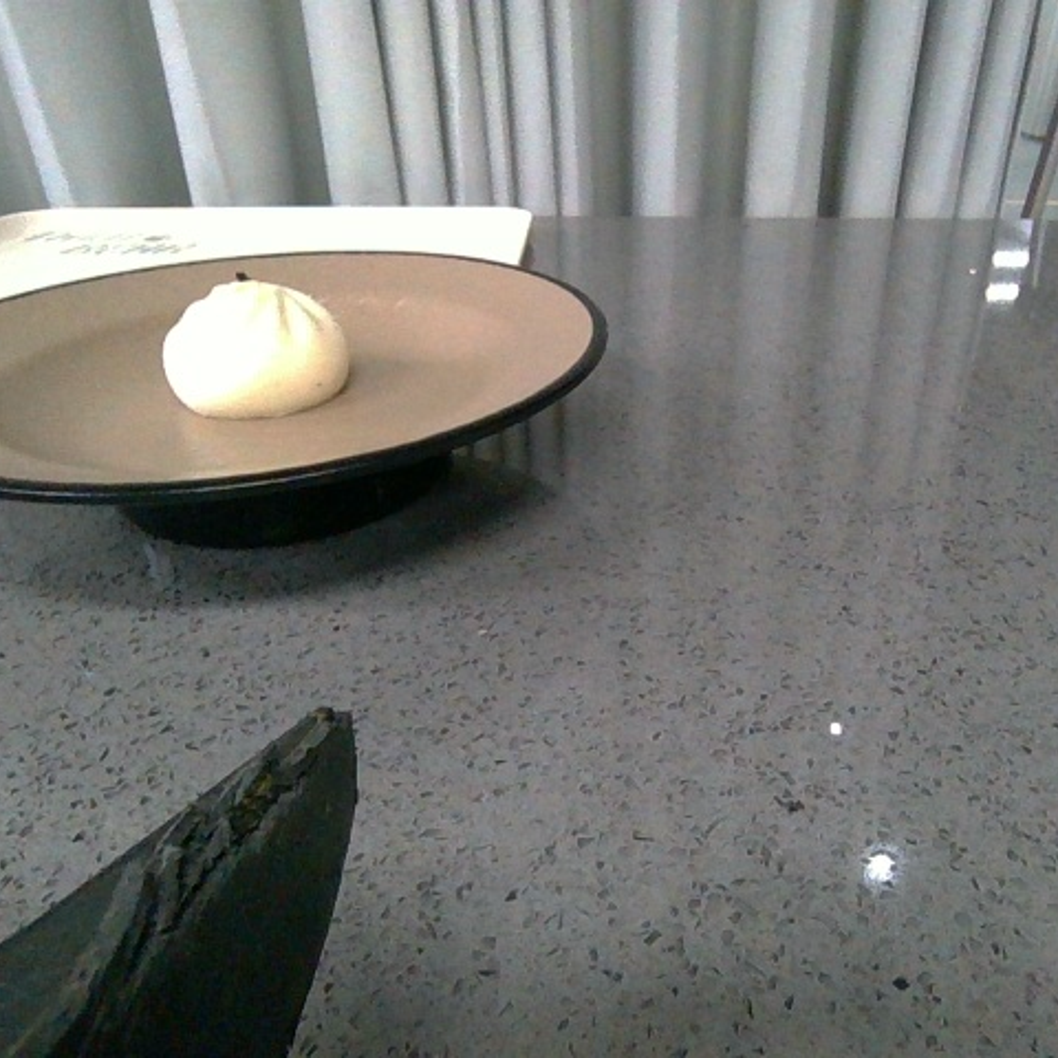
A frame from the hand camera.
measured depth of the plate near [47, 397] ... 29 cm.
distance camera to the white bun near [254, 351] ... 27 cm.
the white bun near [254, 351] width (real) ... 6 cm.
